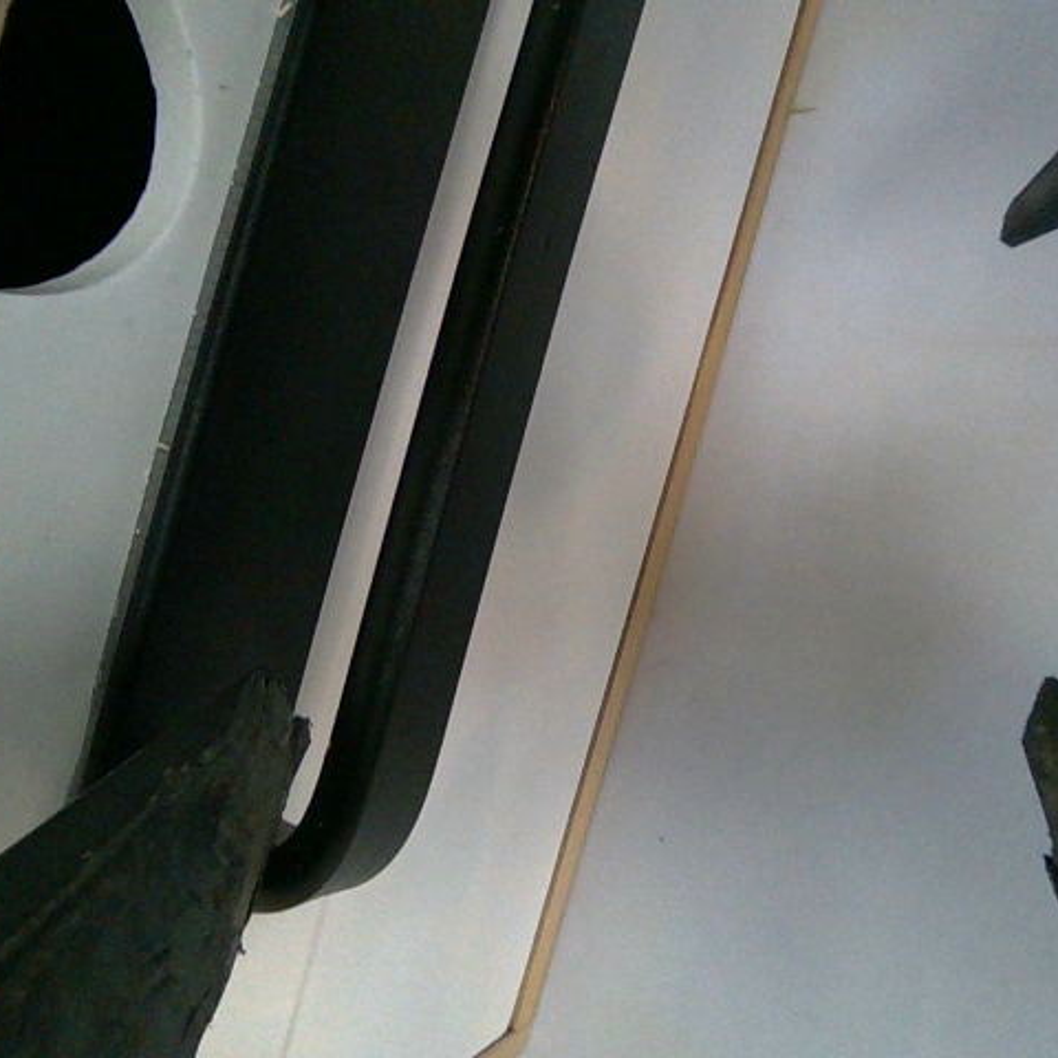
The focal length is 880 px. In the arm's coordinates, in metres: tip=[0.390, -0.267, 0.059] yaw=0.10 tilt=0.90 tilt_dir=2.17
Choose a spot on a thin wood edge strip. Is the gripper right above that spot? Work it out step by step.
Thin wood edge strip: pixel (596, 761)
Where the gripper would land: (886, 728)
Error right in the image ≈ -0.074 m
Error up in the image ≈ -0.010 m
Image right, in the arm's axes = (cos(yaw), sin(yaw)) = (cos(0.10), sin(0.10)) = (0.995, 0.100)
Image up, in the arm's axes = (-sin(yaw), cos(yaw)) = (-0.100, 0.995)
Move = error right · image right + error up · image up = -0.074 · (0.995, 0.100) + (-0.010) · (-0.100, 0.995) = (-0.073, -0.017) m
New position = tip + move = (0.390, -0.267) + (-0.073, -0.017) = (0.317, -0.284) m
Distance to move = √((-0.073)² + (-0.017)²) = 0.075 m
Lined up (within 0.02 m)? 0.075 ≥ 0.02, so no
